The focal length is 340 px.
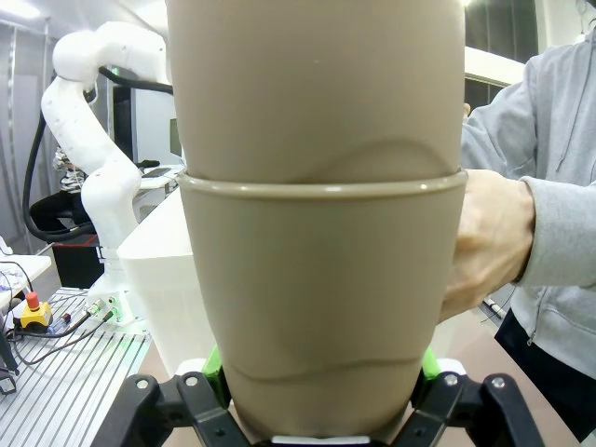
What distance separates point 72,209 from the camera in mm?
2515

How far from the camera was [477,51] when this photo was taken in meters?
4.737

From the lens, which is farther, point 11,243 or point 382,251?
point 11,243

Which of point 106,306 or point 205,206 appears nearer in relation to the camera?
point 205,206

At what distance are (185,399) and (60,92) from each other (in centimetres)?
80.6

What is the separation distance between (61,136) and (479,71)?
6358 mm

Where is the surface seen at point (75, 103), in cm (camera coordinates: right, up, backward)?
(-50.7, 30.7, -60.8)

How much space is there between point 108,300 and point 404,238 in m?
0.871

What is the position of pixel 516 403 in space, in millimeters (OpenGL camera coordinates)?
(63, -47, -73)

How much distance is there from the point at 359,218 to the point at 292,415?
61mm

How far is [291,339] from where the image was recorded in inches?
2.91

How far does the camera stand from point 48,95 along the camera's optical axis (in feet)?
1.888

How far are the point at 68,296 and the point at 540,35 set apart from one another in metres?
6.947

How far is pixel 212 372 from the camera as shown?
0.100m

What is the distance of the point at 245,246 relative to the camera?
0.217 ft

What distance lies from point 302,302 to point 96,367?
765mm

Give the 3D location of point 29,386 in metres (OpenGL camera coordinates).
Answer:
(-0.585, -0.324, -0.511)

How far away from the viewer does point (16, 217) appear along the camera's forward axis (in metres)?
2.780

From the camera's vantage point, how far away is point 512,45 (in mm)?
4402

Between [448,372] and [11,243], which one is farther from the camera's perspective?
[11,243]

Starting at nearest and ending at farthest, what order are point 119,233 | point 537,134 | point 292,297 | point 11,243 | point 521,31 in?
point 292,297
point 537,134
point 119,233
point 11,243
point 521,31

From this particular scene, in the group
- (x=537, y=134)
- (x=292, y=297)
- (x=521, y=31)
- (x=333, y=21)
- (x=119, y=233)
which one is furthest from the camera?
(x=521, y=31)

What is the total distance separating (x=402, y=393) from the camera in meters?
0.090
